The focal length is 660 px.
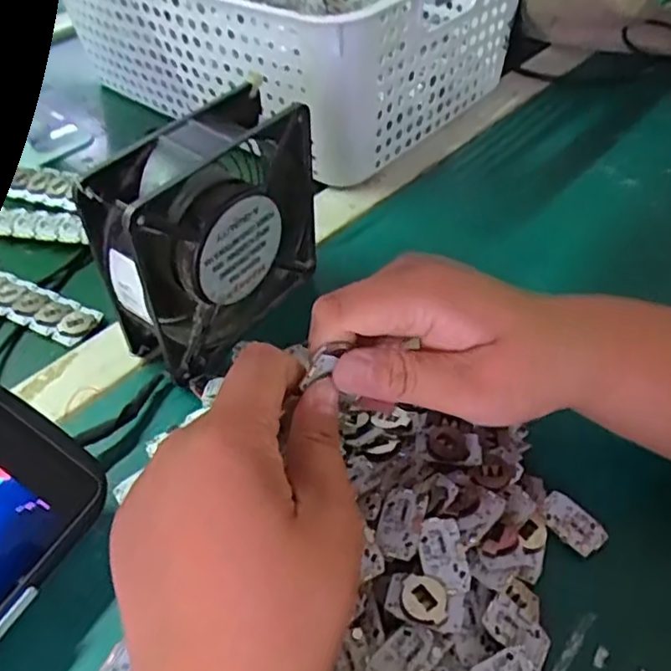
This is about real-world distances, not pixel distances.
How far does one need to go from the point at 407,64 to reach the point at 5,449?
354mm

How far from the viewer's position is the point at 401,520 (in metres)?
0.27

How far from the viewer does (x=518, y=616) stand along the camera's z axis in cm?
26.7

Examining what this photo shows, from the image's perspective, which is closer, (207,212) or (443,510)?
(443,510)

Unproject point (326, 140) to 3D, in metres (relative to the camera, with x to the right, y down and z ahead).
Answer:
(-0.006, -0.135, 0.456)

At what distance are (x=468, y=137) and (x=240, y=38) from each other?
0.23 metres

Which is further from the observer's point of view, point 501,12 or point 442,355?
point 501,12

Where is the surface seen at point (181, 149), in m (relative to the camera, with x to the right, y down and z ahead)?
(-0.072, -0.087, 0.305)

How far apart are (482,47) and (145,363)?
36.8 cm

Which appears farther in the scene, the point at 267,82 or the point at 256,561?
the point at 267,82

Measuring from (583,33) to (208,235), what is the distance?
19.36 inches

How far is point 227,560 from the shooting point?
179 mm

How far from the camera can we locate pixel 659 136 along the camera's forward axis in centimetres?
51.2

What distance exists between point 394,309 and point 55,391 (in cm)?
22.1

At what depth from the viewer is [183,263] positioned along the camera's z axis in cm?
32.4

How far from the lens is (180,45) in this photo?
0.48 m

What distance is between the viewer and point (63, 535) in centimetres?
27.6

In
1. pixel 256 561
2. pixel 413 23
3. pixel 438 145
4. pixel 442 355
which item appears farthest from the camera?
pixel 438 145

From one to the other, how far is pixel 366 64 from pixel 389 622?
332 millimetres

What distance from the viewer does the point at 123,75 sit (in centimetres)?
57.5

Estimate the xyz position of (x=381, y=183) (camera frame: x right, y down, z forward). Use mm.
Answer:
(35, -115, 496)

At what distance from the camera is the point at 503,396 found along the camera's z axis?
0.24 meters

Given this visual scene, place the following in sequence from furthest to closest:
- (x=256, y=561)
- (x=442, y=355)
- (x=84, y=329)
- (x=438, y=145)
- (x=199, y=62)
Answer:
(x=438, y=145) → (x=199, y=62) → (x=84, y=329) → (x=442, y=355) → (x=256, y=561)
